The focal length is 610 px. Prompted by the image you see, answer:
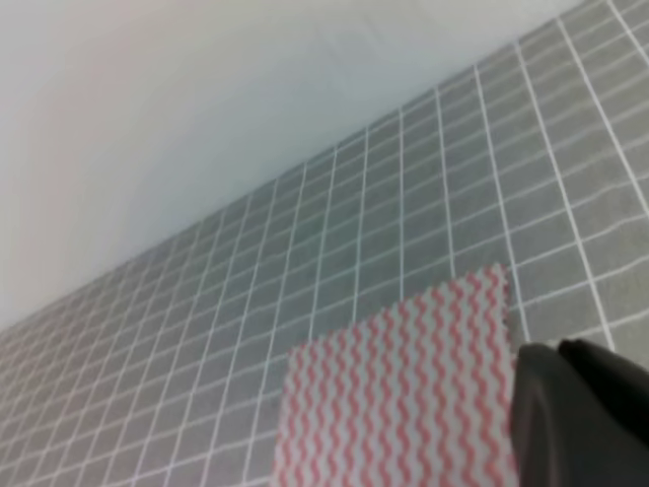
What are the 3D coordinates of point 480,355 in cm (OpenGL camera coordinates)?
(12.6, -7.1, -46.7)

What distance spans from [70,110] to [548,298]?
2.165 feet

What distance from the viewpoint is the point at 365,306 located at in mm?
588

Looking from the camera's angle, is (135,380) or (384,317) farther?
(135,380)

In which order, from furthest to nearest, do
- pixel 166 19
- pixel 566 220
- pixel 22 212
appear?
pixel 22 212, pixel 166 19, pixel 566 220

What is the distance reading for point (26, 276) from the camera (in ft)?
3.451

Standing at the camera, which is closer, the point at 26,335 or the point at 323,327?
the point at 323,327

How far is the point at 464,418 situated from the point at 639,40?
0.427m

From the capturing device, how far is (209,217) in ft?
3.171

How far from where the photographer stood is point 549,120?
61.2 centimetres

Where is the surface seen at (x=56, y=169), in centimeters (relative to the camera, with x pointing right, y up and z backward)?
(-37.1, 13.3, -89.8)

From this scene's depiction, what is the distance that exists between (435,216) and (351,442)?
0.247 metres

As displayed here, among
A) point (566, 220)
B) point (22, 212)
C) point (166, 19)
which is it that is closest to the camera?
point (566, 220)

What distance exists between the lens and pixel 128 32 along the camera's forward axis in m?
0.756

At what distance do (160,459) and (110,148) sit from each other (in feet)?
1.501

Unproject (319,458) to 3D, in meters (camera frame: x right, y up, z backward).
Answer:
(0.005, -0.157, -0.495)

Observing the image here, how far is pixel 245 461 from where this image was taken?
0.540 meters

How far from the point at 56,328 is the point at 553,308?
0.839 metres

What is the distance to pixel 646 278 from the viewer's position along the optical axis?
42.5cm

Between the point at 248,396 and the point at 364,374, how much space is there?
0.134 metres

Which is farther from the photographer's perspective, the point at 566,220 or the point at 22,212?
the point at 22,212

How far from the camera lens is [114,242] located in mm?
997

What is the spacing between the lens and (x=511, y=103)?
67.2cm
